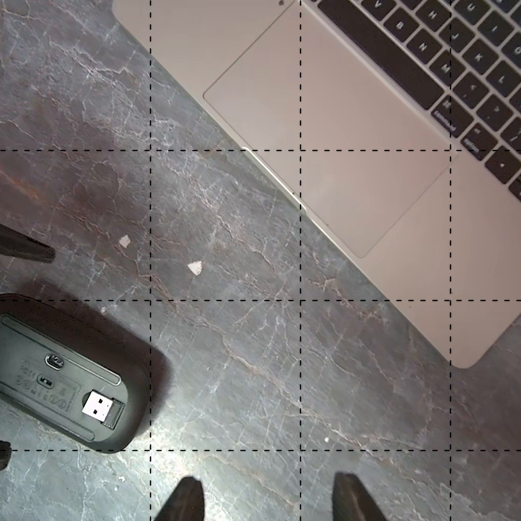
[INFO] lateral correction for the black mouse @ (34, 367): left: 5.1 in
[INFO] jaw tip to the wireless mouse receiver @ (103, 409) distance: 5.1 in
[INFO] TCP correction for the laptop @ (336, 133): right: 1.7 in; up: 3.1 in
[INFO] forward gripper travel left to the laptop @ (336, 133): 6.7 in
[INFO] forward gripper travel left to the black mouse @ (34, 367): 3.6 in
